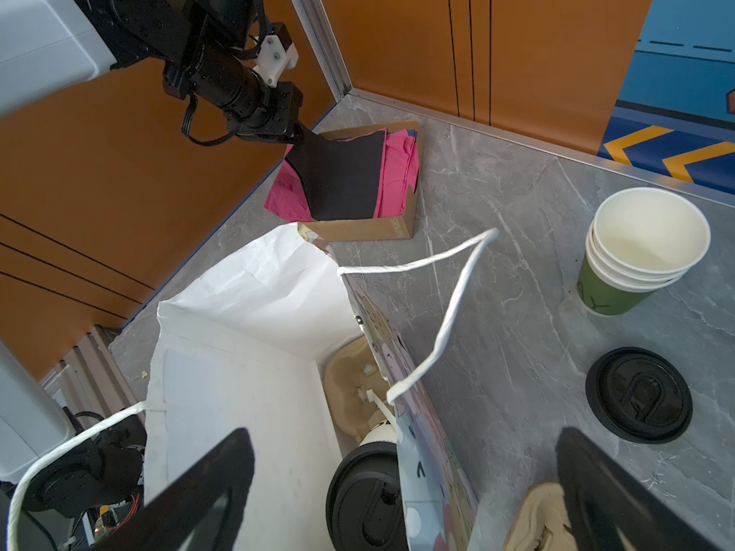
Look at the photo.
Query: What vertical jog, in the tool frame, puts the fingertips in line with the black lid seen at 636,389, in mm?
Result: Down: 158 mm.
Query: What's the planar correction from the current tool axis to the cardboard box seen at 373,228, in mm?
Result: Left: 55 mm, then down: 80 mm.
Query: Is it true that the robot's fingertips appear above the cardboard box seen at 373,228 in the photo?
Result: No.
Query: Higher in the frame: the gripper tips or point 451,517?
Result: The gripper tips.
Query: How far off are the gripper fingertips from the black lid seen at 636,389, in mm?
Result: 334 mm.
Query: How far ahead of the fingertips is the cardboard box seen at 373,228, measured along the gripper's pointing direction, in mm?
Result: 412 mm.
